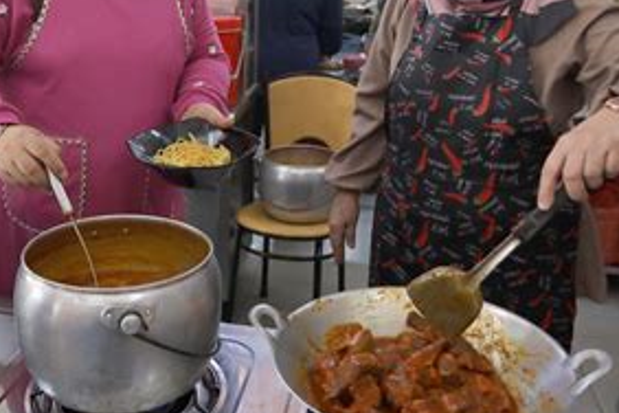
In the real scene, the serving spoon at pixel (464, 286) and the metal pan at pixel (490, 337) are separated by 0.08 meters, point to point.
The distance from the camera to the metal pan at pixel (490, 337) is 1.33 meters.
